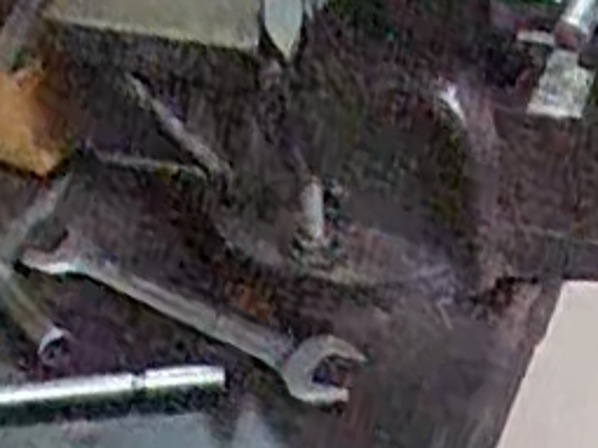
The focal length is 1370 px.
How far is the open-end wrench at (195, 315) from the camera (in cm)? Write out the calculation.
Edges: (22, 253), (348, 389)
True size across the view ≈ 14.8 cm
Size in the image = √((348 − 22)² + (389 − 253)²) = 353 px
Distance = focal length × true size / size in the image = 1370 × 14.8 / 353 = 57.4 cm
